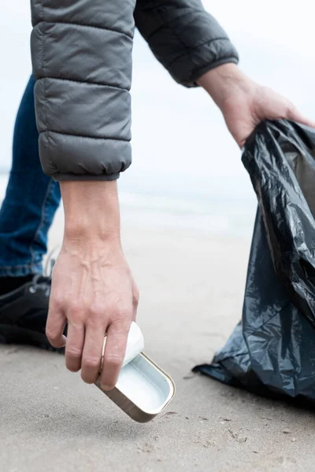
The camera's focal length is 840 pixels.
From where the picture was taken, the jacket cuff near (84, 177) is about 86.5 cm away.
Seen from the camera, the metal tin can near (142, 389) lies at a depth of 92.5 cm.
